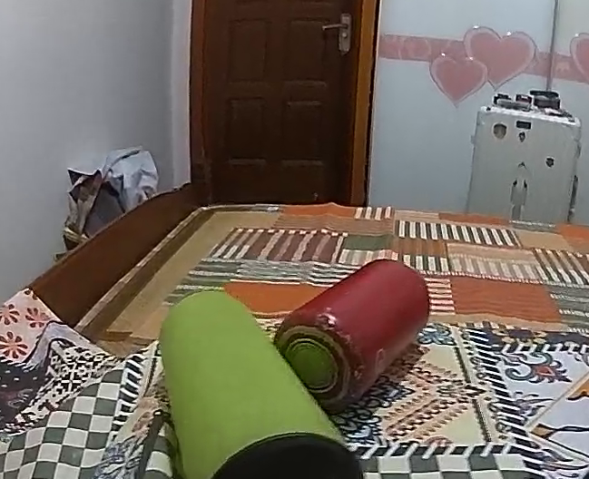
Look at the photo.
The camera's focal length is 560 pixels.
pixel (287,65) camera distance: 2.75m
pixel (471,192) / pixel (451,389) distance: 1.66m
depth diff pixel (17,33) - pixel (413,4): -0.55m
